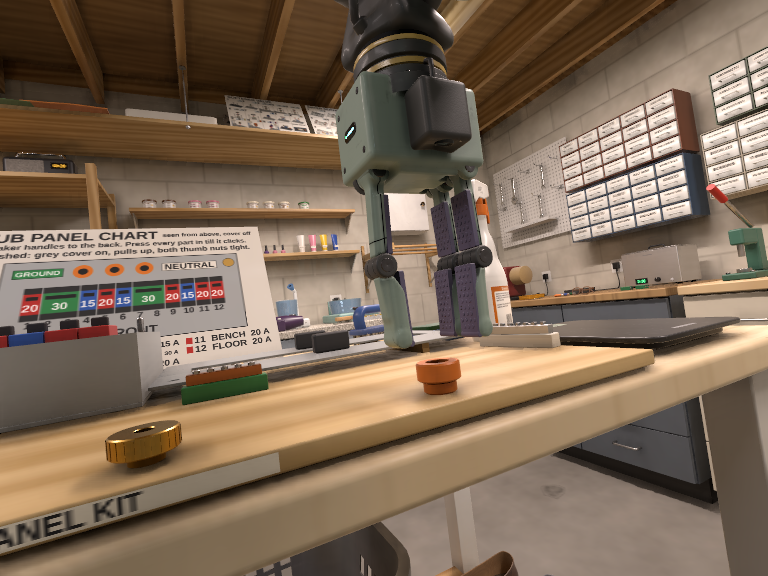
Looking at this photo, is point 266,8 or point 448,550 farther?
point 266,8

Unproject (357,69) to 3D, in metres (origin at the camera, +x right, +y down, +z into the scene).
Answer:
(-0.017, -0.142, 0.249)

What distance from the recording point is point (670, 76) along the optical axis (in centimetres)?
199.1

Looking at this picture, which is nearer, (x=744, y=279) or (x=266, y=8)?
(x=744, y=279)

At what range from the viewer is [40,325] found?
377mm

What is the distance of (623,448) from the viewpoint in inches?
68.71

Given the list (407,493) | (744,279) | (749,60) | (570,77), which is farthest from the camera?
(570,77)

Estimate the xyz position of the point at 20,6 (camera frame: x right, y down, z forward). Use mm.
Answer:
(-1557, -1206, 1638)

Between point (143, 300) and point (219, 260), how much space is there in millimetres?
138

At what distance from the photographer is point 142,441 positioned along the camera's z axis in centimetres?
17.0

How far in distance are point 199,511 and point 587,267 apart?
2.744 m

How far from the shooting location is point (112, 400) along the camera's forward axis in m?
0.307

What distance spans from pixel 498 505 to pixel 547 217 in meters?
1.808

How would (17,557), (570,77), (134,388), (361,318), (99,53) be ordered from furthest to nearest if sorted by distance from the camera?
(570,77) > (99,53) > (361,318) > (134,388) > (17,557)

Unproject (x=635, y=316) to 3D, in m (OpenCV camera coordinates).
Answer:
(1.083, 0.123, 1.647)

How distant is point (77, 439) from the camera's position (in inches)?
9.48

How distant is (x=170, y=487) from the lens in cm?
15.8

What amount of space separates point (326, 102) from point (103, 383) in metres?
2.438

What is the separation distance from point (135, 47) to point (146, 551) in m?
2.528

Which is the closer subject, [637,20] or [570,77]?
[637,20]

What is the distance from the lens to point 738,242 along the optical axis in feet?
4.678

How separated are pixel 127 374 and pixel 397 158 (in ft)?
0.909

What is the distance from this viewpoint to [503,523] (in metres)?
1.568
